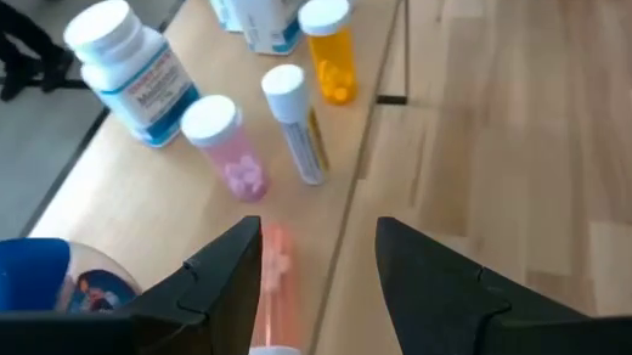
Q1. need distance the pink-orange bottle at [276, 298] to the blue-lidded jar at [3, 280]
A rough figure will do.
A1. It comes to 0.11 m.

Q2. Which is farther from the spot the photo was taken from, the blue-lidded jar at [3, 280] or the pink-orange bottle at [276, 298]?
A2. Looks like the pink-orange bottle.

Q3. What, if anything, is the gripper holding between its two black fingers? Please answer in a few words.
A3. Nothing; the gripper is open.

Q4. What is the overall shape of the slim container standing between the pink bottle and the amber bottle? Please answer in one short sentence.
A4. The container is a slender cylinder.

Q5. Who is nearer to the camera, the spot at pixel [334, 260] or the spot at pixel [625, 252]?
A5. Going with the spot at pixel [334, 260].

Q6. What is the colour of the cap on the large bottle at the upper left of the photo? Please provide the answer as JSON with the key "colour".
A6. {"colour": "white"}

